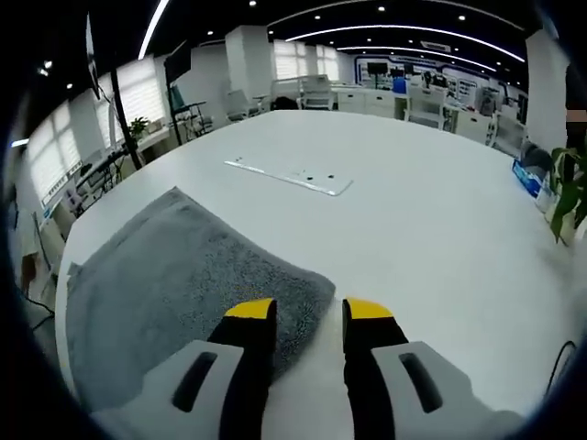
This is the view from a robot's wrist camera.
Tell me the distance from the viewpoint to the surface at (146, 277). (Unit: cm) 16.9 cm
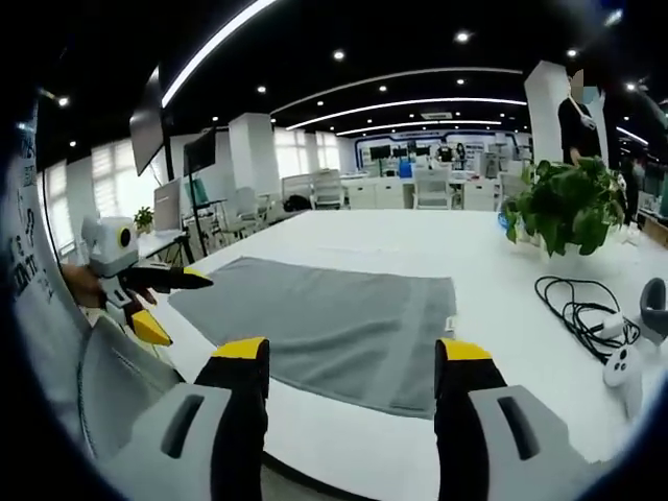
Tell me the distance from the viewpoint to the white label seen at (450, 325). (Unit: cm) 33.0 cm
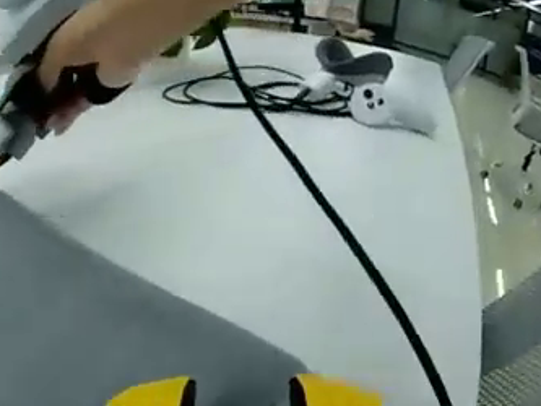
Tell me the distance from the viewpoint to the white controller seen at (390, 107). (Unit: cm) 45.9 cm
